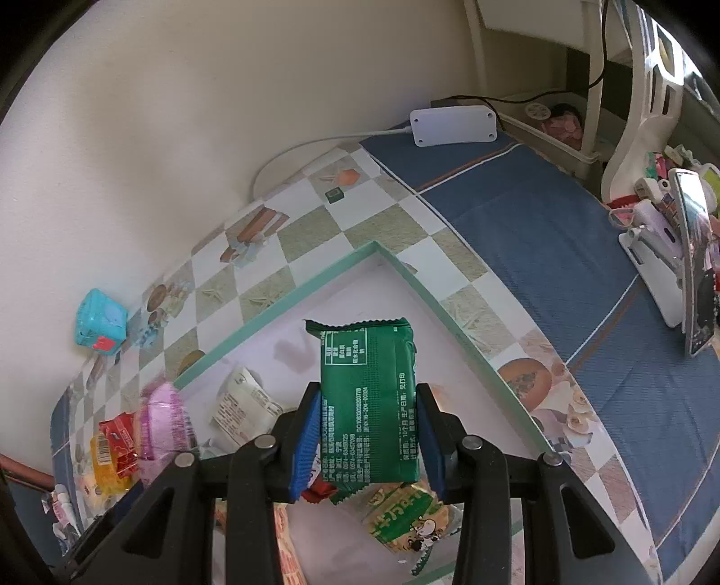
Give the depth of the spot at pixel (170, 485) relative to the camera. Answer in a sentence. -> The spot at pixel (170, 485) appears at a camera distance of 2.0 in.
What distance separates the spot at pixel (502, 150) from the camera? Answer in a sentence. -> In this image, the depth of the spot at pixel (502, 150) is roughly 11.1 in.
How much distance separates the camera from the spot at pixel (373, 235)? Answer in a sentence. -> Seen from the camera, the spot at pixel (373, 235) lies at a depth of 10.4 in.
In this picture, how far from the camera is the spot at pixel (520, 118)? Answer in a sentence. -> Relative to the camera, the spot at pixel (520, 118) sits at a depth of 13.8 in.
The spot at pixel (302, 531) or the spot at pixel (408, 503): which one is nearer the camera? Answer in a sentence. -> For the spot at pixel (302, 531) versus the spot at pixel (408, 503), closer to the camera is the spot at pixel (408, 503).
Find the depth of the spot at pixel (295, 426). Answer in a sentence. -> Measured from the camera, the spot at pixel (295, 426) is 3.4 in away.
